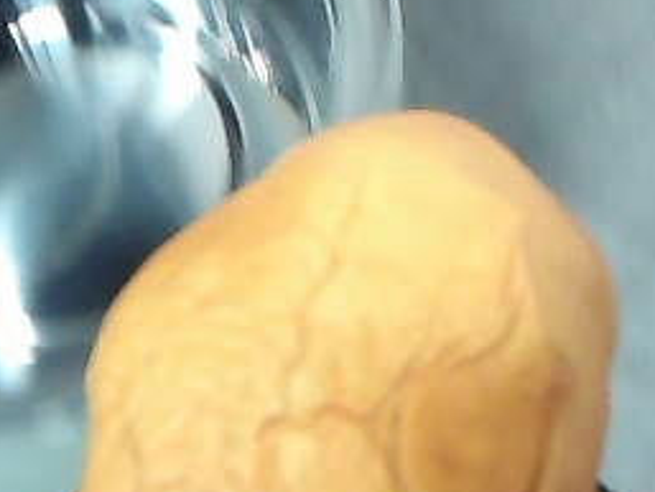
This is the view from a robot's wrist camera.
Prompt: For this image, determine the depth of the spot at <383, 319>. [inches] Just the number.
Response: 3.4

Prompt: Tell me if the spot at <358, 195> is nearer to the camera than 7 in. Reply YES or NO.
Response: YES

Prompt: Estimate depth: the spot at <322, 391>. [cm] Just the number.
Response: 8.4

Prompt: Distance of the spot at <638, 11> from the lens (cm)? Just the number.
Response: 47.7

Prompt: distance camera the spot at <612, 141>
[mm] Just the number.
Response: 456

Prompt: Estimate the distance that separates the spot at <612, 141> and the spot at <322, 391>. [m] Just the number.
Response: 0.392

